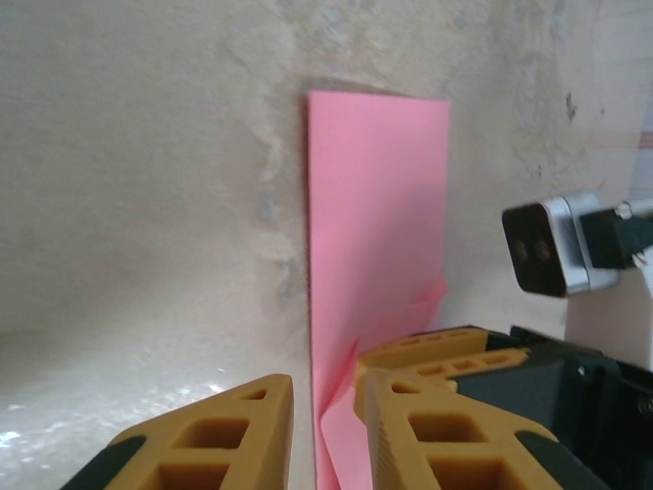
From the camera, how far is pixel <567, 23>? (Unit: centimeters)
29.0 cm, roughly.
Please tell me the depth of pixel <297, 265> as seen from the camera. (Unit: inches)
5.8 in from the camera.
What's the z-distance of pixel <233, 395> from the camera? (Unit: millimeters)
Estimated at 79 mm.
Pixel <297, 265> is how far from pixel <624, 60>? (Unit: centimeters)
About 47.7 cm, straight-line.
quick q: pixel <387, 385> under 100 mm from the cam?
Yes.
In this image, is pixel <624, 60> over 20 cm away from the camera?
Yes.
